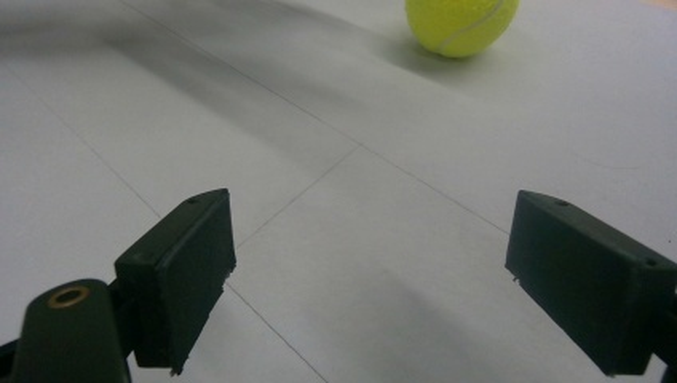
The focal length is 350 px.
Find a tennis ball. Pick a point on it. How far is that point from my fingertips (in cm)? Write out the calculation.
Where the fingertips would meet: pixel (365, 211), depth ≈ 11.2 cm
Tennis ball: pixel (457, 26), depth ≈ 19.8 cm
Ahead = object depth − fingertip depth = 19.8 − 11.2 = 8.6 cm
Right of the fingertips ≈ 6.0 cm
Down from the fingertips ≈ -10.1 cm
Distance = √(ahead² + right² + down²) = √(8.6² + 6.0² + (-10.1)²) = 14.6 cm
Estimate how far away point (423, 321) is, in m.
0.125
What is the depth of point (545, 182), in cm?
16.8
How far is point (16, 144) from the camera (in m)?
0.170
